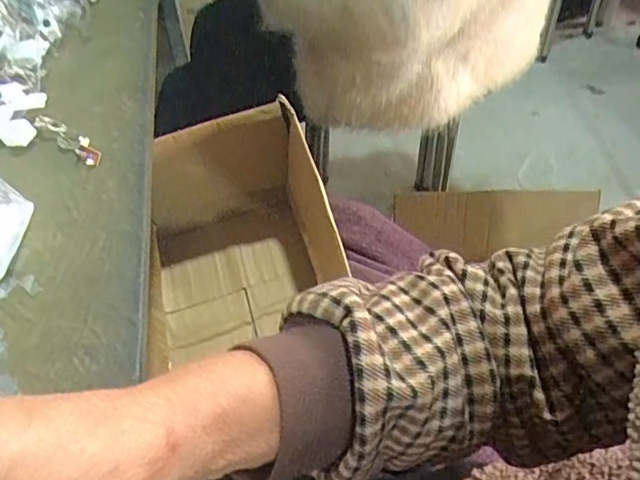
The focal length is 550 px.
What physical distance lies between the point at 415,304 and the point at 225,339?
12.72 inches

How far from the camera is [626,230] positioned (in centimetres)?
23.9

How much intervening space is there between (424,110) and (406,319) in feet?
2.06

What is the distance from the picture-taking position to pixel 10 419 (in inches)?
6.38

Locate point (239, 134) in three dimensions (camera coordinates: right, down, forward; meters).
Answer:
(-0.078, -0.102, 0.538)

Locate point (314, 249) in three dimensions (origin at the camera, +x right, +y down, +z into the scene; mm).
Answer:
(-6, 8, 516)

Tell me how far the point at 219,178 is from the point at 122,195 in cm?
18.7

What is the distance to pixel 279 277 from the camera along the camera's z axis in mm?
592

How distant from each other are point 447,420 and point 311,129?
75.5 cm

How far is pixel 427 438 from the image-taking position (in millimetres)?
265

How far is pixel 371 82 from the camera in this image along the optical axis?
80.6cm

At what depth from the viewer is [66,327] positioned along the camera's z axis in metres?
0.33

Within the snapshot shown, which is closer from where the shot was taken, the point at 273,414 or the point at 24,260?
the point at 273,414

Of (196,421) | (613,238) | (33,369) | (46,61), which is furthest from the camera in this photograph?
(46,61)

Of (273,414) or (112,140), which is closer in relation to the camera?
(273,414)

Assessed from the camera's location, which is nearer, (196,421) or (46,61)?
(196,421)

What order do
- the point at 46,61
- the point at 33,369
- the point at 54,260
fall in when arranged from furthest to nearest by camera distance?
the point at 46,61 > the point at 54,260 > the point at 33,369

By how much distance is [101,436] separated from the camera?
0.17 m

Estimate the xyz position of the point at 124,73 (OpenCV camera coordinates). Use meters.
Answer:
(-0.183, -0.156, 0.518)

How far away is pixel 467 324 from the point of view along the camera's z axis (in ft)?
0.91

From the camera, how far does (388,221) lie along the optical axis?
0.66 meters

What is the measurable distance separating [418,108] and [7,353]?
668 mm

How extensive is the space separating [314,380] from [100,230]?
21.5 centimetres
